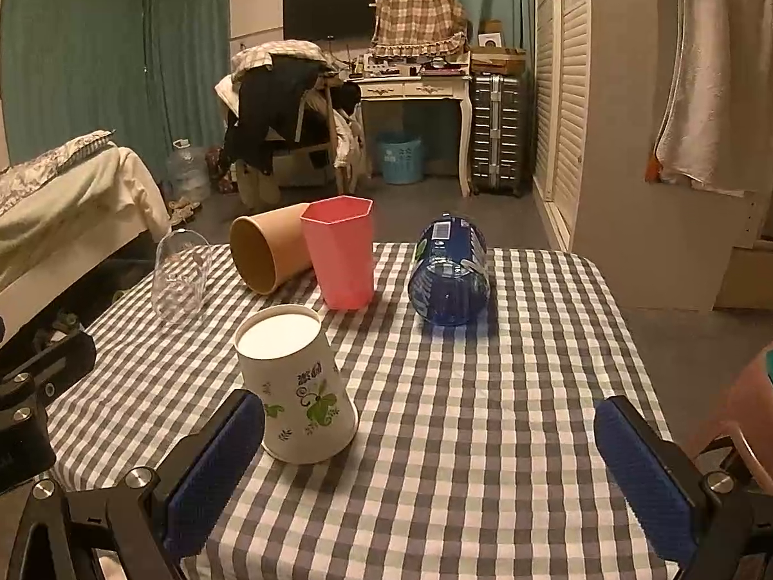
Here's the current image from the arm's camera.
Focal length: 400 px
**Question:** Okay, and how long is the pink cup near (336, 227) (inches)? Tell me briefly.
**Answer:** About 4.2 in, I think.

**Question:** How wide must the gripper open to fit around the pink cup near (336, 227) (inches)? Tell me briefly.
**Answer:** Close to 2.2 in.

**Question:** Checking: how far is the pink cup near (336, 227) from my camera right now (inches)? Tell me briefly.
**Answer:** About 12.5 in from the camera.

